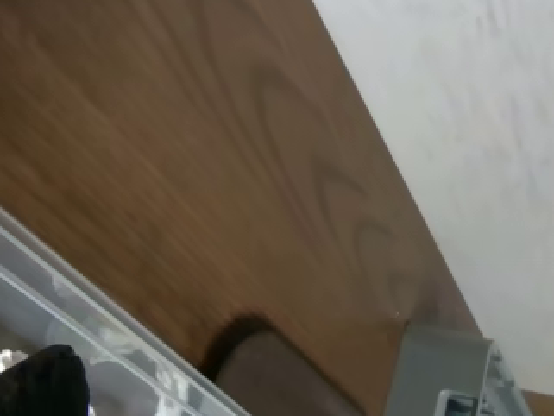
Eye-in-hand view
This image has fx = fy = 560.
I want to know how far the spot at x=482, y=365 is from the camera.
59.7 centimeters.
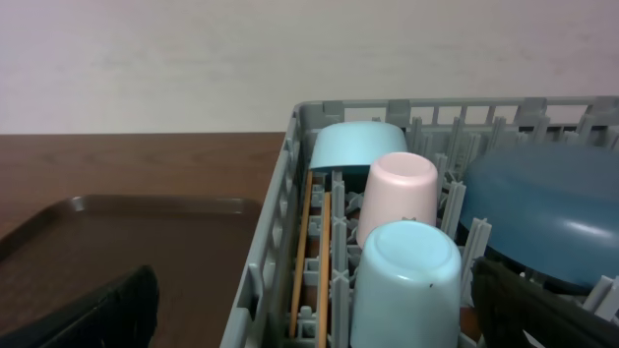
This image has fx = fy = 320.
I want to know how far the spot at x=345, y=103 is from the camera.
46.0 centimeters.
